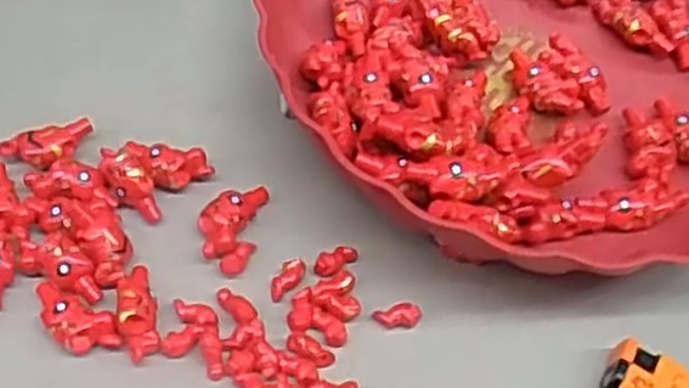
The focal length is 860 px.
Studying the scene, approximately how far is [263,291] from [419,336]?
0.207ft

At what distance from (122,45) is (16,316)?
0.145 metres

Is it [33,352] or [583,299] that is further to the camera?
[583,299]

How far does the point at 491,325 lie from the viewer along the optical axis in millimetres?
342

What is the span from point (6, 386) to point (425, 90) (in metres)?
0.207

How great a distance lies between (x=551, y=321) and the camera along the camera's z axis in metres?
0.346

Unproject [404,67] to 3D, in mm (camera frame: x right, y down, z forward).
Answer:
(24, -54, 378)

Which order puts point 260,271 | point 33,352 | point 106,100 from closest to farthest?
point 33,352, point 260,271, point 106,100

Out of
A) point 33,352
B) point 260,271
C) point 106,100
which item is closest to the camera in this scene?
point 33,352

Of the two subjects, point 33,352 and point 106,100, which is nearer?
point 33,352

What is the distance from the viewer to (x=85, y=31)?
0.399 meters

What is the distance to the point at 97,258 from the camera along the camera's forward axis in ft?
1.047

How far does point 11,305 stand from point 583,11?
30.8 cm

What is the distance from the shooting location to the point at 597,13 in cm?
44.5

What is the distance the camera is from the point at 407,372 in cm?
32.7

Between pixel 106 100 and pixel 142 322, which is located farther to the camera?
pixel 106 100

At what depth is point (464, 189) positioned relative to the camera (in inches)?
12.68

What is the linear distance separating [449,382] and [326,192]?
0.303ft

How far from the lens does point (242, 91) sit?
38.5 cm

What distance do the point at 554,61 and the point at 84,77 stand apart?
0.706 feet

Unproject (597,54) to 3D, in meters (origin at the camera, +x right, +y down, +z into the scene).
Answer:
(0.121, -0.067, 0.440)

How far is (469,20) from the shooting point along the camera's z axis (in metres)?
0.412

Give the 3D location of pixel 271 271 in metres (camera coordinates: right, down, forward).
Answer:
(-0.030, 0.031, 0.341)
